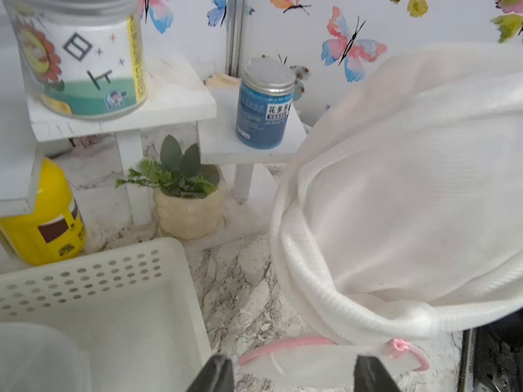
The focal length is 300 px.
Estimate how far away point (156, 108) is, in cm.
27.2
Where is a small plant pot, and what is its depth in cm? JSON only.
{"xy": [188, 217], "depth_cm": 40.5}
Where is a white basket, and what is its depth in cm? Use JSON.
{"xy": [117, 297], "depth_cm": 36.0}
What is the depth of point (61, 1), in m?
0.185
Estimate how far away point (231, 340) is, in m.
0.382
